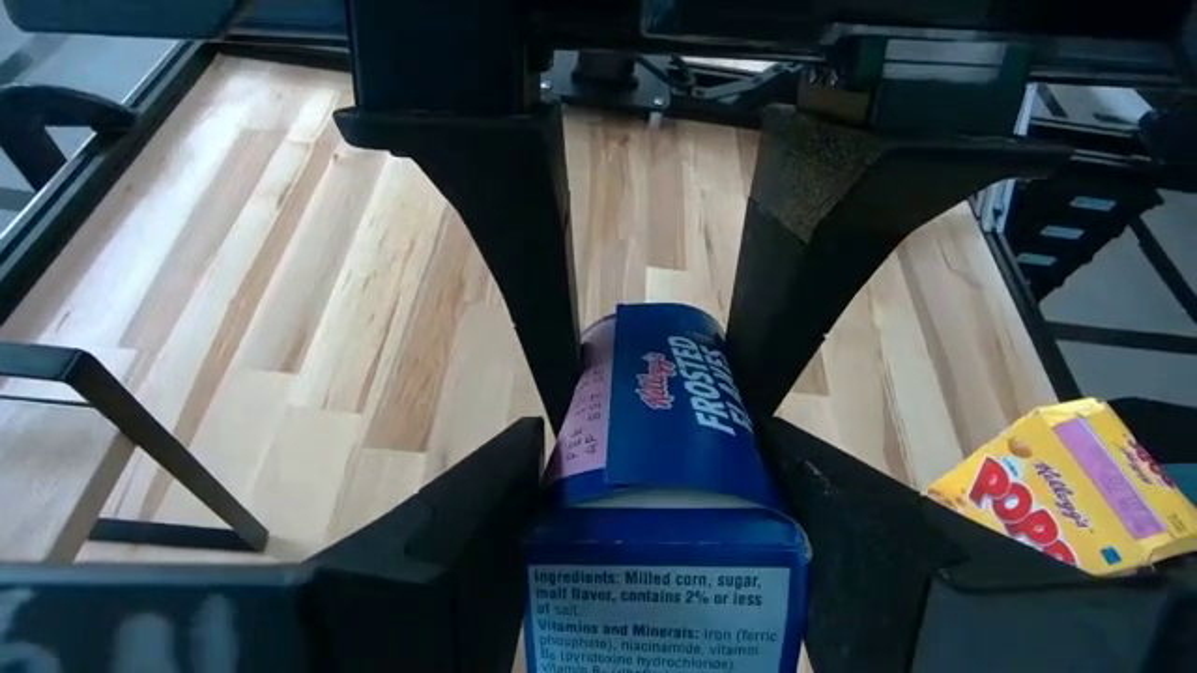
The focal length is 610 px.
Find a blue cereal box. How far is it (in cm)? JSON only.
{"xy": [666, 550], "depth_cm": 8.2}
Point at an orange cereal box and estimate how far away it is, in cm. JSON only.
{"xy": [1061, 485], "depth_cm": 28.3}
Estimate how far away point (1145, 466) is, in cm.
26.8
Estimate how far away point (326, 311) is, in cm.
41.4
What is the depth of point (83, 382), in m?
0.179
